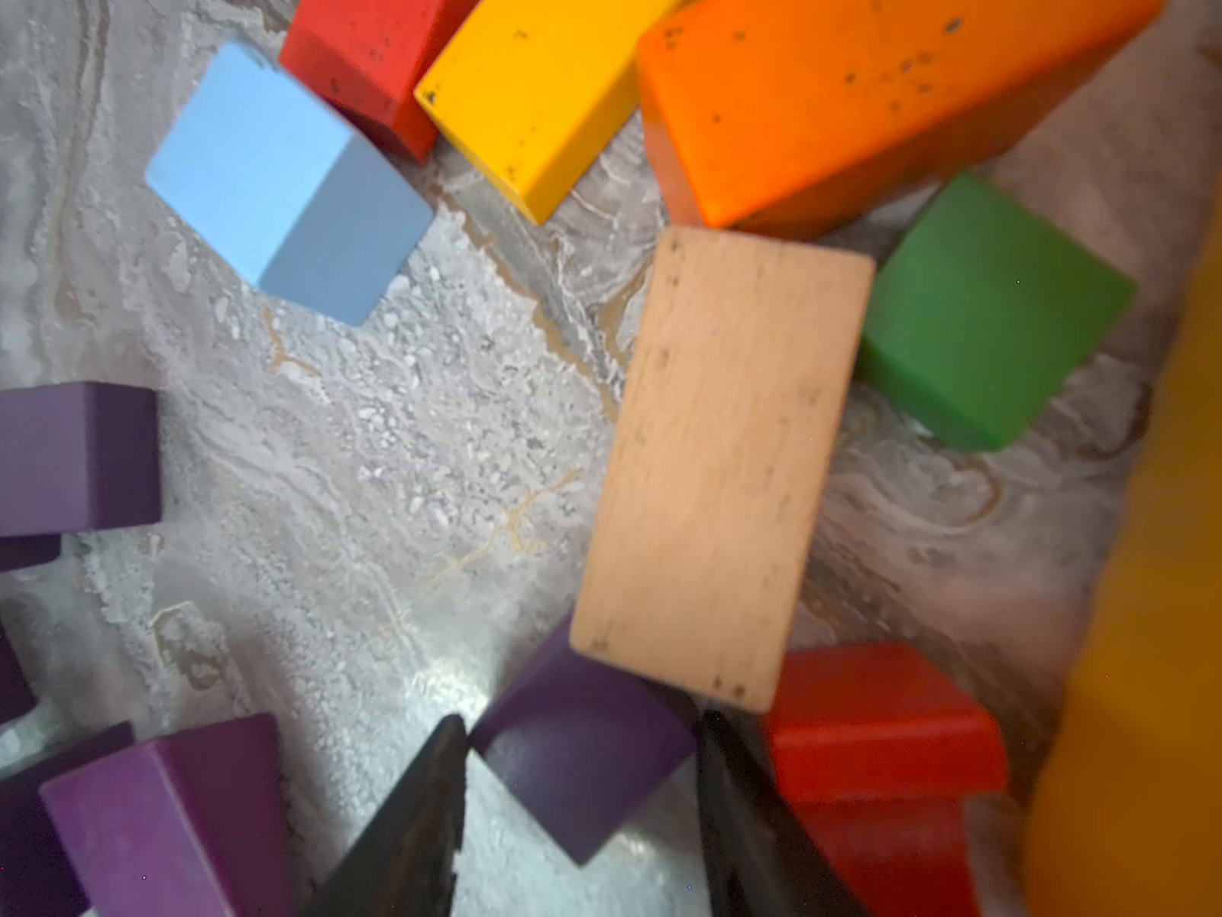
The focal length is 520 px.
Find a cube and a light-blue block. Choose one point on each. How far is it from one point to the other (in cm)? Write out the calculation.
Cube: at (994, 307), depth: about 7.8 cm
Light-blue block: at (265, 170), depth: about 8.5 cm
Offset across the image: about 11.7 cm
Depth offset = 8.5 - 7.8 = 0.7 cm
Straight-line distance = sqrt(offset across the image^2 + depth offset^2) = sqrt(11.7^2 + 0.7^2) = 11.7 cm
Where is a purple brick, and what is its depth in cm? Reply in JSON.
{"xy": [72, 437], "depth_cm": 10.9}
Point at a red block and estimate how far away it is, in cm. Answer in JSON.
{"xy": [362, 49], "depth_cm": 9.8}
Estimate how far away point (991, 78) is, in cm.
6.6
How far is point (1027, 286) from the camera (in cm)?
7.7
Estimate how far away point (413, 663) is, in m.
0.111
